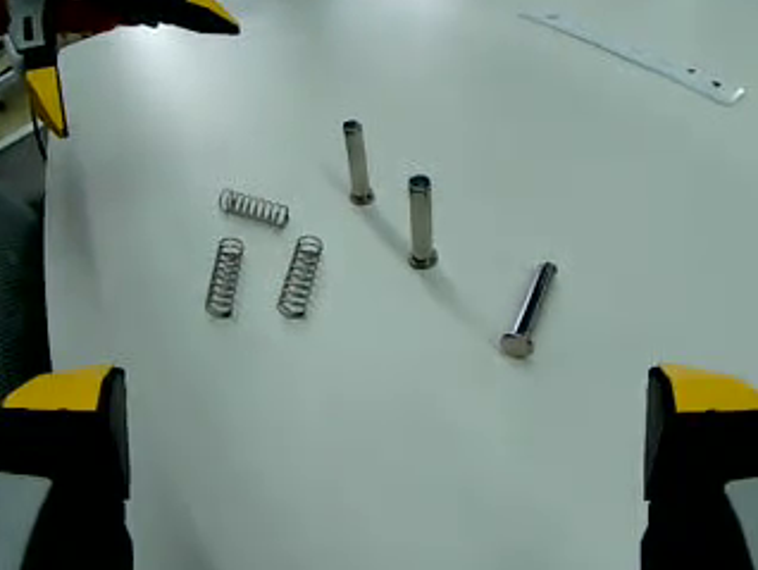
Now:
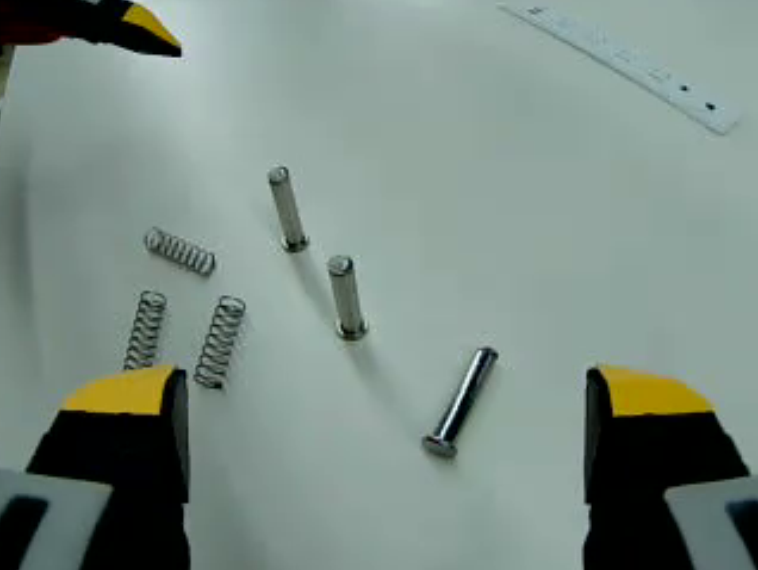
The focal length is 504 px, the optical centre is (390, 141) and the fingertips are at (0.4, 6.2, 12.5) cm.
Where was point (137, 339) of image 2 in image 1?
[217, 284]
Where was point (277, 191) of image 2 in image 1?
[350, 141]
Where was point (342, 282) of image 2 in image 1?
[418, 201]
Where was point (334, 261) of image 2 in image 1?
[414, 179]
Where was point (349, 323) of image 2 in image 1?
[421, 251]
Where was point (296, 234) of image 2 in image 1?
[364, 188]
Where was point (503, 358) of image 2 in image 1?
[560, 273]
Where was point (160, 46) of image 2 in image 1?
[221, 25]
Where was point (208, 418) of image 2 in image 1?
[290, 343]
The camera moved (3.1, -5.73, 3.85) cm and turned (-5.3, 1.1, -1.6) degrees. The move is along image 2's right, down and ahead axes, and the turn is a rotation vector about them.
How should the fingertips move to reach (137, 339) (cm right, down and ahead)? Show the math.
Same point in image 1: (217, 284)
Lens distortion: too large to triangulate
Depth ≈ 23.8 cm
Right of the camera ≈ -14.0 cm
Down from the camera ≈ 11.0 cm
From the fingertips = (right, down, depth) - fingertips = (-14.0, 11.0, 23.8) - (0.4, 6.2, 12.5) = (-14.4, 4.8, 11.3) cm
Between the fingers? no
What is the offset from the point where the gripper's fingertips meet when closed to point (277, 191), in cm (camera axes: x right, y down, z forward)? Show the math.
Same point in image 1: (350, 141)
Lens distortion: small
Corrected for the turn = (350, 141) rotated by (5.3, -1.1, 1.6) degrees = (341, 93)
Shift in y = 93 - 191 = -98 px
Pixels from centre = 93 - 141 = -48 px
Depth = (focal length · move down - pixels from centre · move ahead) / shift = (504 · (-5.73) - (-48) · 3.85) / (-98) = (-2887.92 - (-184.8)) / (-98) = -2703.12 / (-98) = 27.6 cm
Right of the camera = (x - centre x) · depth / focal length = (277 - 390) · 27.6 / 504 = -6.2 cm
Down from the camera = (y - centre y) · depth / focal length = (191 - 141) · 27.6 / 504 = 2.7 cm
From the fingertips = (right, down, depth) - fingertips = (-6.2, 2.7, 27.6) - (0.4, 6.2, 12.5) = (-6.6, -3.5, 15.1) cm
Between the fingers? no
